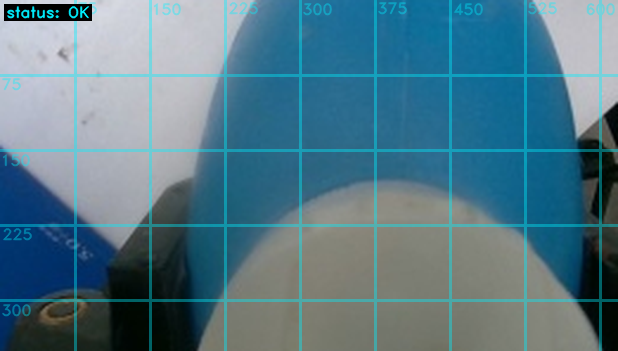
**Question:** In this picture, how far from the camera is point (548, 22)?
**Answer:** 30.3 cm

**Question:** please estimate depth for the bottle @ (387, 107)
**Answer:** 7.2 cm

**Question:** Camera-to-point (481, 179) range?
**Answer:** 7.0 cm

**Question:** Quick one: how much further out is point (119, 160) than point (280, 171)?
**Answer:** 25.5 cm

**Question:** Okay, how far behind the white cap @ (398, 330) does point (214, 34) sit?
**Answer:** 25.8 cm

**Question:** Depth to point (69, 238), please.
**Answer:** 31.4 cm

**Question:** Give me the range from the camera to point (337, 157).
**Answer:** 7.0 cm

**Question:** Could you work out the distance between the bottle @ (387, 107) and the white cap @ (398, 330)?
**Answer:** 3.1 cm

